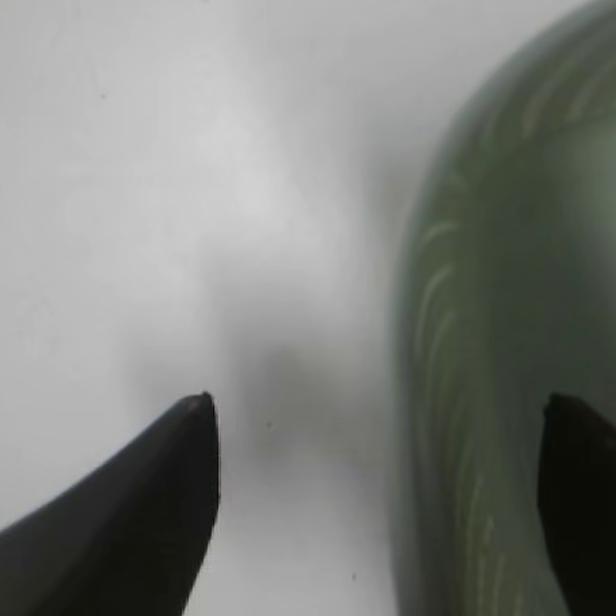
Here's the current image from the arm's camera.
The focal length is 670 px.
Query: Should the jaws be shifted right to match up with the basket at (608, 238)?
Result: Yes
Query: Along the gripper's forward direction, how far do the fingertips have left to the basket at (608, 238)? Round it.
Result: 6 cm
